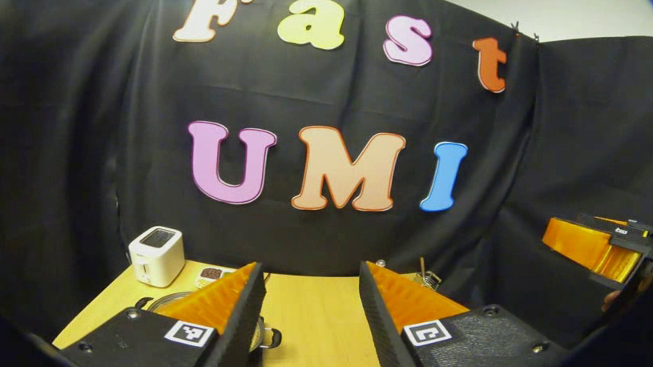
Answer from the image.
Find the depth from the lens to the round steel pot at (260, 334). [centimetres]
Roughly 57.7 cm.
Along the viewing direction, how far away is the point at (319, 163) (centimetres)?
Roughly 82.0 cm.
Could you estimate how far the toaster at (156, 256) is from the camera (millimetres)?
Roughly 631 mm.
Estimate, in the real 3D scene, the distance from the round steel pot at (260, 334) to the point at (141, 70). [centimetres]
Roughly 112.6 cm.
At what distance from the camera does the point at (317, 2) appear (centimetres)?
Roughly 74.4 cm.
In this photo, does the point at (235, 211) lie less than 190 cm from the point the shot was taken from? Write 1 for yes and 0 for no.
1
